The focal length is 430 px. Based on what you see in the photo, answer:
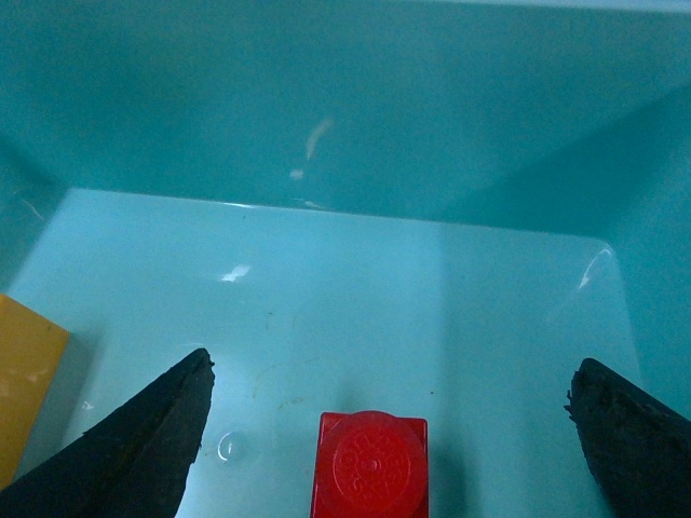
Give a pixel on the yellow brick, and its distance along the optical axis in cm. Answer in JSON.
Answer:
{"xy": [23, 379], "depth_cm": 15.3}

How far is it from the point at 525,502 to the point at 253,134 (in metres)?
0.167

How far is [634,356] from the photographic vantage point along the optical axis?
0.165 meters

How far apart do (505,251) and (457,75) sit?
0.275ft

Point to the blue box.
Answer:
(325, 130)

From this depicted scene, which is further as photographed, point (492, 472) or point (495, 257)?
point (495, 257)

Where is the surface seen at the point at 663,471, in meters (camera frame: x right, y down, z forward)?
(0.055, 0.035, 0.076)

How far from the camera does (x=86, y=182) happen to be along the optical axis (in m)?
0.214

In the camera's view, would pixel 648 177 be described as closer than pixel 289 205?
Yes

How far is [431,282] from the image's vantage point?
0.611 feet

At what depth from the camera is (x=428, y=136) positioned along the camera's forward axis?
0.533 feet

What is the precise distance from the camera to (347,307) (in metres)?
0.182

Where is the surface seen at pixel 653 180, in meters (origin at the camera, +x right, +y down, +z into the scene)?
(0.112, -0.033, 0.159)

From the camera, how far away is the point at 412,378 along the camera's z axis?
166 millimetres

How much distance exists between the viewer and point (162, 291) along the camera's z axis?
0.189m

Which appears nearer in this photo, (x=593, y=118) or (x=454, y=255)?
(x=593, y=118)

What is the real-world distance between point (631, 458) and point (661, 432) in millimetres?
11

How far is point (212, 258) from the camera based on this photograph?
0.196 meters

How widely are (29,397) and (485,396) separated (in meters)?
0.166
